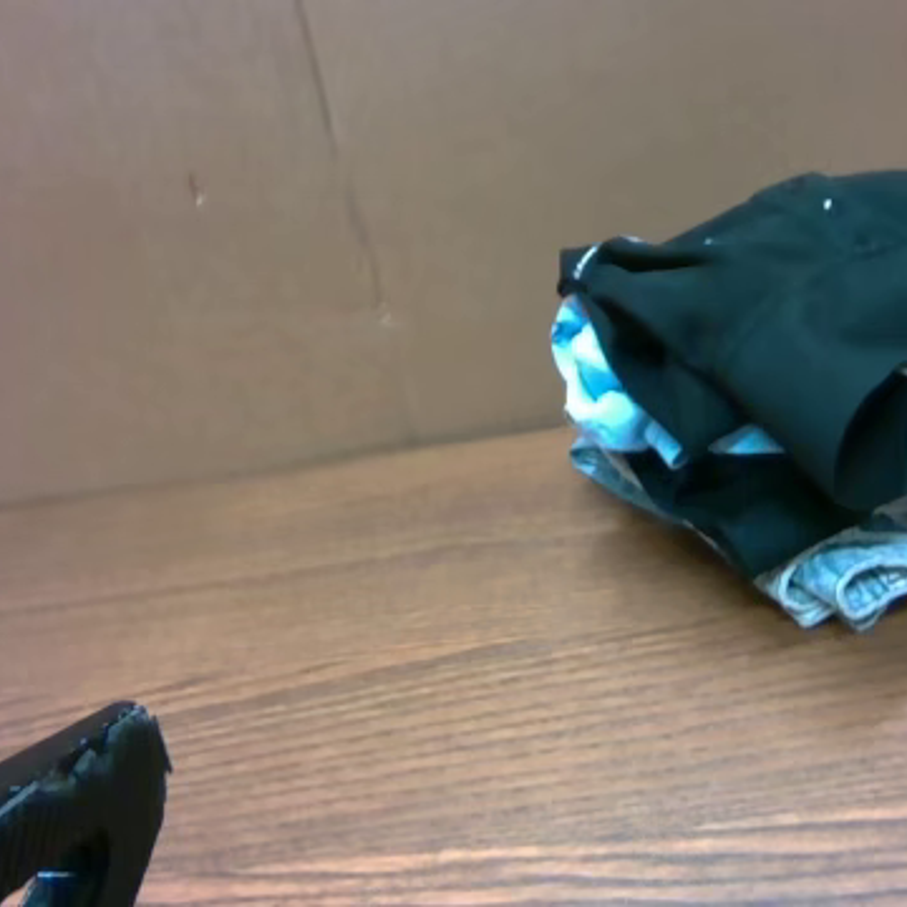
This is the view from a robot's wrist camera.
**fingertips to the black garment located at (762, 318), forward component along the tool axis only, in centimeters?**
24.8 cm

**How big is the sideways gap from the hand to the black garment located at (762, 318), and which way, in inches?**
right 3.4 in

